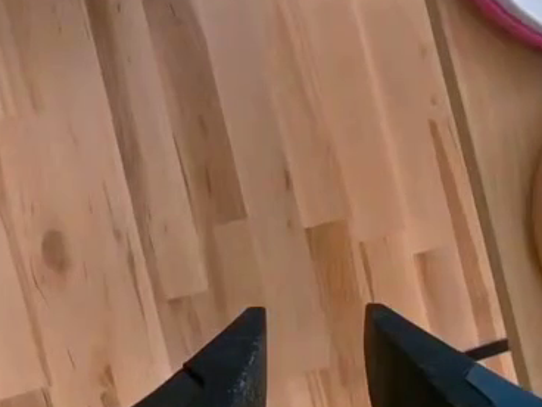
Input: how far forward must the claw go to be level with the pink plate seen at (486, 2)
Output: Estimated 0.19 metres.
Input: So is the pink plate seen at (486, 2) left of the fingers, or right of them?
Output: Right, judging by the image.
